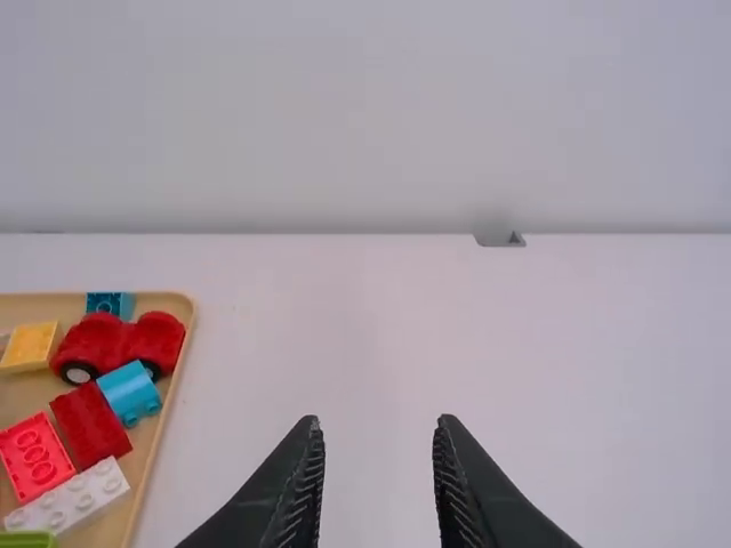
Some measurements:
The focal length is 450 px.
### If we only count the gripper's forward direction, how far is the white block near 70,500 from the fingertips? I need it in cm. Number only.
12.1

### what correction lines the end effector up with the white block near 70,500? horizontal and vertical
I need it in cm. Number only. Use signs: + is right and up.
-19.5, -17.9

### Do we move right or left to line up with the light blue block near 130,392?
left

### Ignoring left-right and up-down, how far ahead of the fingers along the approach axis is the light blue block near 130,392? I need it in cm. Number only.
18.9

